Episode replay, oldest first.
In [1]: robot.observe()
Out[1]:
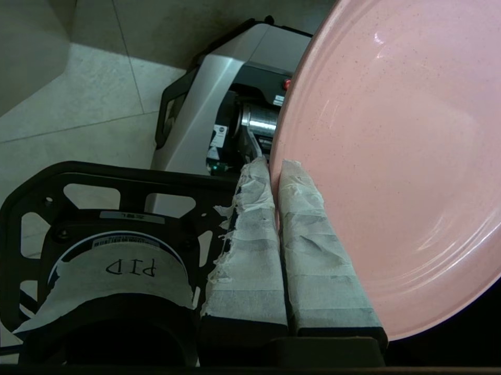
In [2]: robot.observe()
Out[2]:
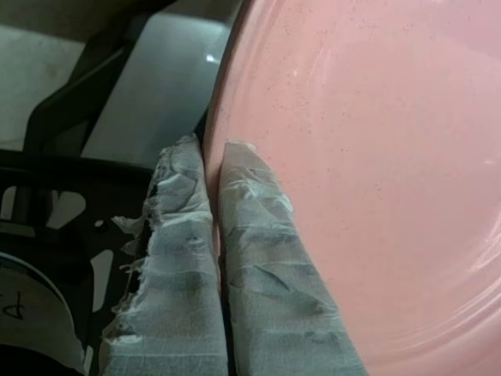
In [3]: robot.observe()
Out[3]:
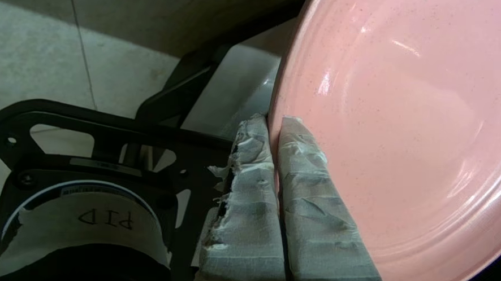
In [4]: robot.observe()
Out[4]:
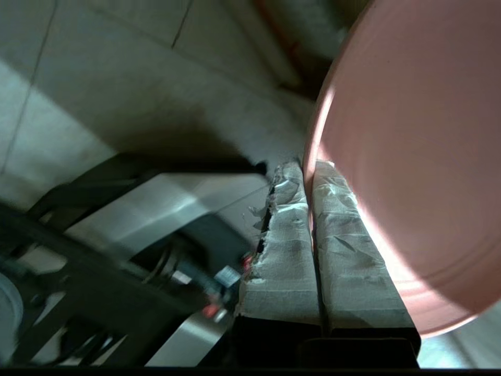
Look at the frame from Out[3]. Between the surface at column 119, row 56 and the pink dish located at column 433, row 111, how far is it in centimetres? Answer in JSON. {"value_cm": 54.1}
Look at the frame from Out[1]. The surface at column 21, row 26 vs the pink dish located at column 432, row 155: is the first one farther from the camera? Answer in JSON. {"value": true}
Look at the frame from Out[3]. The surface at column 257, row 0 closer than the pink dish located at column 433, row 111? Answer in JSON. {"value": false}
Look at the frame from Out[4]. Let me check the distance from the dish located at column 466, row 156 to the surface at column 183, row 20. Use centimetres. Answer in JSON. {"value_cm": 57.2}
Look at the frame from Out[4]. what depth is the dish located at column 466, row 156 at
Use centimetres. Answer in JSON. {"value_cm": 19.0}
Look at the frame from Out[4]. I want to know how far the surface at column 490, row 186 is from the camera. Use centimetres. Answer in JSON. {"value_cm": 19.6}
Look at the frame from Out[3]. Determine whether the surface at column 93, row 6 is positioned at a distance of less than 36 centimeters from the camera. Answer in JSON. {"value": false}
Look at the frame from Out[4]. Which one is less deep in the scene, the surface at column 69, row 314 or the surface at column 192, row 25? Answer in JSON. {"value": "surface at column 69, row 314"}
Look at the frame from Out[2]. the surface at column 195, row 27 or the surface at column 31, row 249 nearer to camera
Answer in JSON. {"value": "surface at column 31, row 249"}
